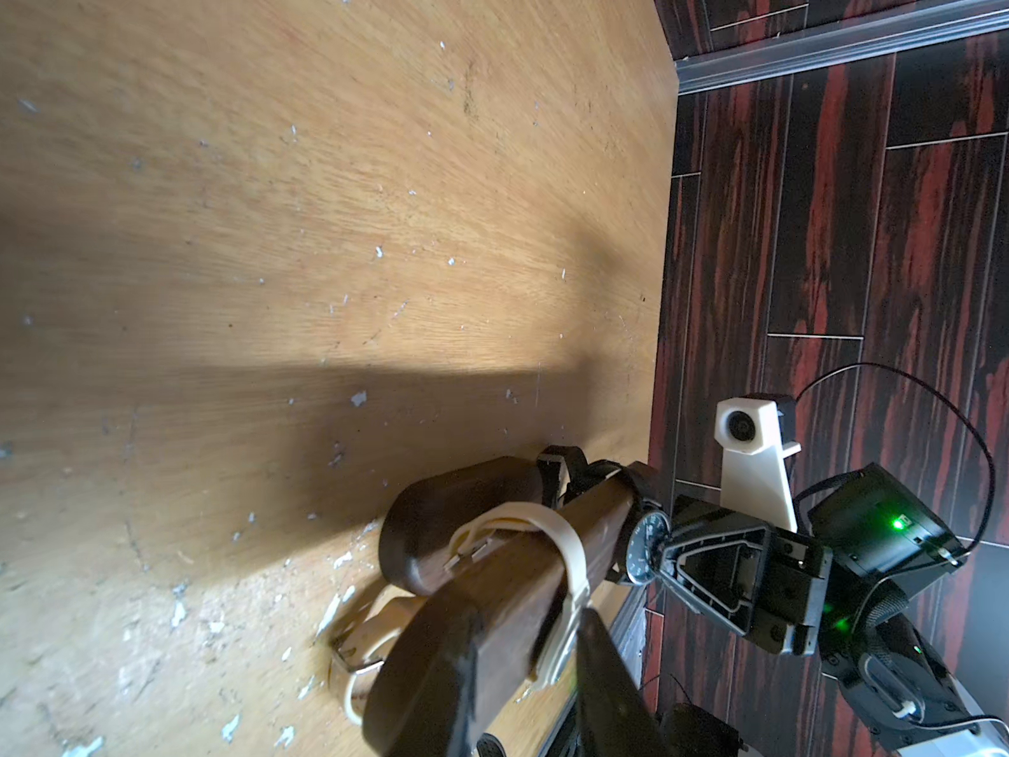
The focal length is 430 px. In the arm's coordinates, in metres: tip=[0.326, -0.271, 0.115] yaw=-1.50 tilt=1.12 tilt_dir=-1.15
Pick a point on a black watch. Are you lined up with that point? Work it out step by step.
Black watch: at (644, 549)
Where the gripper would land if it went straight down: (246, 529)
Offset right in the image ≈ 0.155 m
Offset up in the image ≈ -0.058 m
Image right, in the arm's axes = (cos(yaw), sin(yaw)) = (cos(-1.50), sin(-1.50)) = (0.071, -0.997)
Image up, in the arm's axes = (-sin(yaw), cos(yaw)) = (0.997, 0.071)
Move = offset right × image right + offset up × image up = 0.155 × (0.071, -0.997) + (-0.058) × (0.997, 0.071) = (-0.047, -0.159) m
Target = tip + move = (0.326, -0.271) + (-0.047, -0.159) = (0.279, -0.430) m
Distance to move = √((-0.047)² + (-0.159)²) = 0.166 m
Lined up (within 0.02 m)? 0.166 ≥ 0.02, so no
